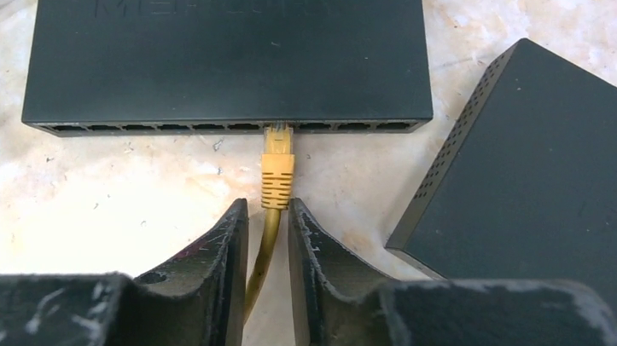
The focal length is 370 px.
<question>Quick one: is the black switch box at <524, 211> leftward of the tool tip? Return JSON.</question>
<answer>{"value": false}</answer>
